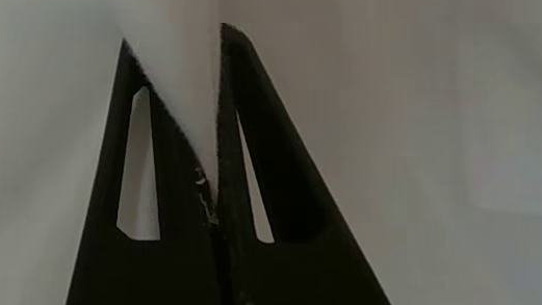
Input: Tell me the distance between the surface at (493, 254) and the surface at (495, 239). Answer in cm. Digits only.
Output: 0.5
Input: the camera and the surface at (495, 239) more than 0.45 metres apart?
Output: Nope
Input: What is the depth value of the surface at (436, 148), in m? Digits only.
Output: 0.186
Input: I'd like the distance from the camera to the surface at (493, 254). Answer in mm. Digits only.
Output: 198
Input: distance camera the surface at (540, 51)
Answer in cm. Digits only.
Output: 16.7
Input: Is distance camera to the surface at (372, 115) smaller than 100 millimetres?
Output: Nope
